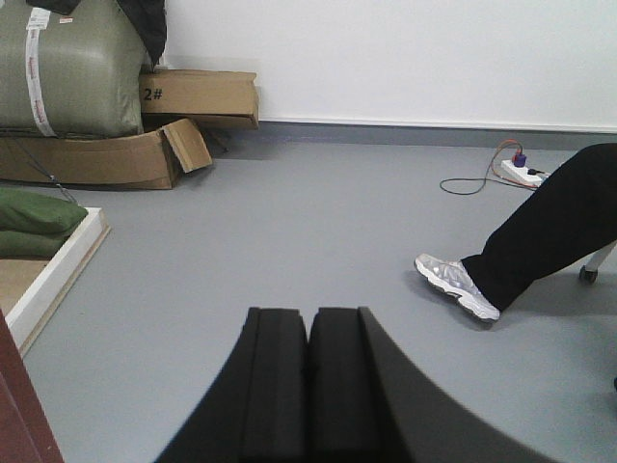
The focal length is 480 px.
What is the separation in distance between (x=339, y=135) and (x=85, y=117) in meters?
1.199

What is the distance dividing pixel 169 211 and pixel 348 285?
31.32 inches

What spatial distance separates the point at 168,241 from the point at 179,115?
2.188 ft

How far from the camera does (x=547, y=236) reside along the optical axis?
1280mm

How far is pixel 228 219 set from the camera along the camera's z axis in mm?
1831

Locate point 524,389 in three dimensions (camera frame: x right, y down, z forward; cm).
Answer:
(53.7, 43.0, 119.9)

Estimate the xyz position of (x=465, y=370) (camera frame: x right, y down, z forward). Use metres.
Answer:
(0.403, 0.399, 1.241)

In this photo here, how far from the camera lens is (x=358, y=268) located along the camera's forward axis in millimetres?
1595

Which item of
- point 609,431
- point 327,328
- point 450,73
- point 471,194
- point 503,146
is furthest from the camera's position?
point 503,146

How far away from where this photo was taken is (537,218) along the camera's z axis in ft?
4.258

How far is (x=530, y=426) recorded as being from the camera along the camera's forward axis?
111.0cm

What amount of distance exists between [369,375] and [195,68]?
2405 millimetres

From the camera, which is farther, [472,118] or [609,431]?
[472,118]

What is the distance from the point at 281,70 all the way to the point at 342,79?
0.295m

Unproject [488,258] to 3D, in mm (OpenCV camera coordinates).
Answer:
(516, 123, 1382)

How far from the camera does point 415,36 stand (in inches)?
85.94

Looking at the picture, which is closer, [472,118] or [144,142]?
[144,142]

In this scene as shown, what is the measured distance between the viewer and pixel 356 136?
97.12 inches

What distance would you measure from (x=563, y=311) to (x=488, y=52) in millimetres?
1286

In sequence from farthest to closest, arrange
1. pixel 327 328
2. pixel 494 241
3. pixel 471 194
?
pixel 471 194 > pixel 494 241 > pixel 327 328

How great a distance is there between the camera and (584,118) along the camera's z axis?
2369mm

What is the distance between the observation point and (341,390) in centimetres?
9.6

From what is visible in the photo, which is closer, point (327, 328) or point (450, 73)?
point (327, 328)
